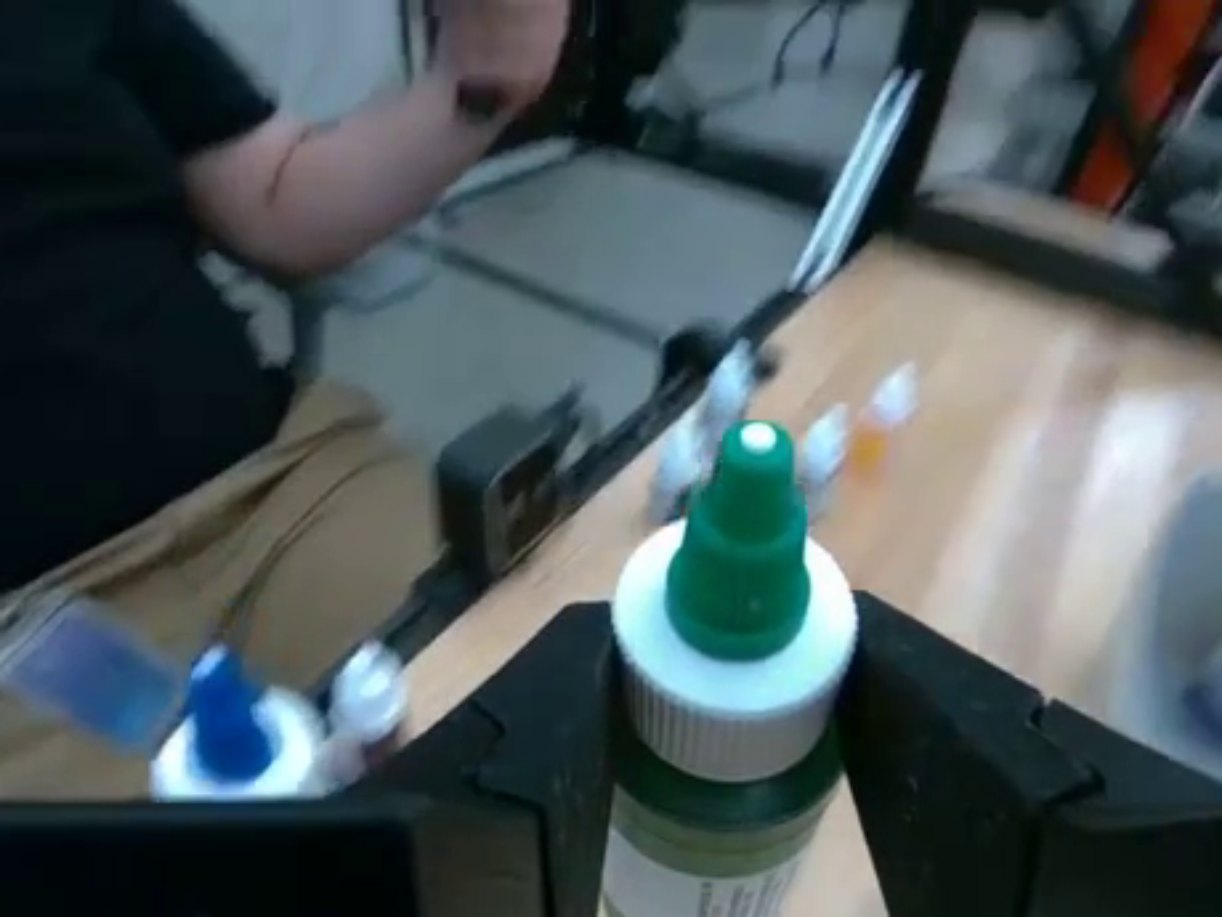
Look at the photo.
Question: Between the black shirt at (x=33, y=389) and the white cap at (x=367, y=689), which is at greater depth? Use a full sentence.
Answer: When the black shirt at (x=33, y=389) and the white cap at (x=367, y=689) are compared by camera distance, the farther is the black shirt.

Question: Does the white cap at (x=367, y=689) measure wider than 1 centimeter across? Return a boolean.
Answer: true

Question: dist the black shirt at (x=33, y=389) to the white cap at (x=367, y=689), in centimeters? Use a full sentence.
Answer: Measured in 3D, the distance from the black shirt at (x=33, y=389) to the white cap at (x=367, y=689) is 40.2 centimeters.

